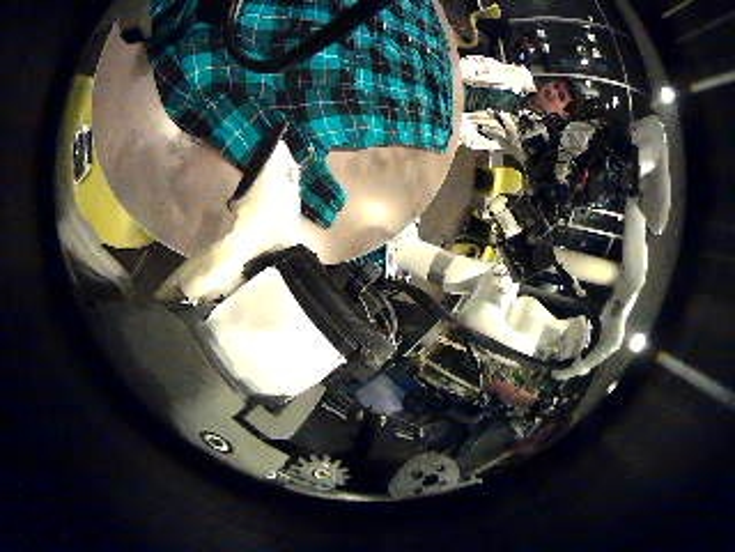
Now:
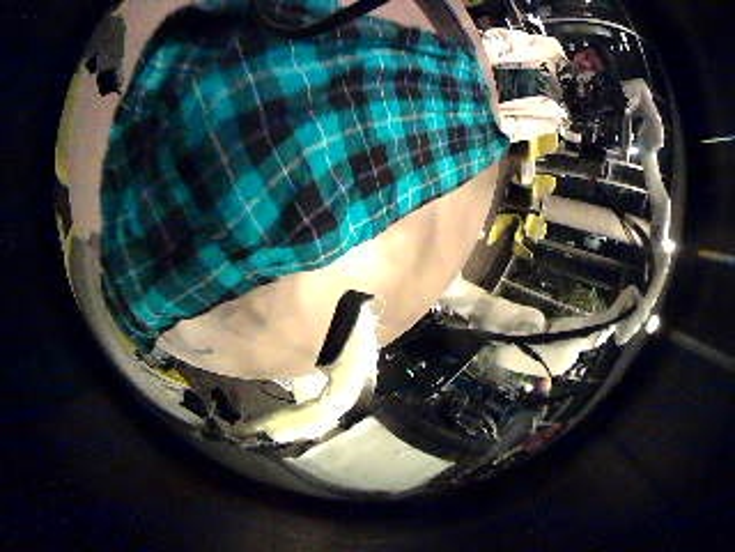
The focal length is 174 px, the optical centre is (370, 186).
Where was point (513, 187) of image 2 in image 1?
[474, 220]
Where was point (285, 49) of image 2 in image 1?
out of view
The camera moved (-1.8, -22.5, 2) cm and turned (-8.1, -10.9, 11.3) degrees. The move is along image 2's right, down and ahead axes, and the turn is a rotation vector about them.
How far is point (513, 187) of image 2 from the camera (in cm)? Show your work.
Match in image 1: (474, 220)
Lens distortion: too large to triangulate
Estimated depth ≈ 252.8 cm
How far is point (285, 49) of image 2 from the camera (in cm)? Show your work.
Match in image 1: out of view, so can't triangulate
Estimated depth ≈ 11.0 cm
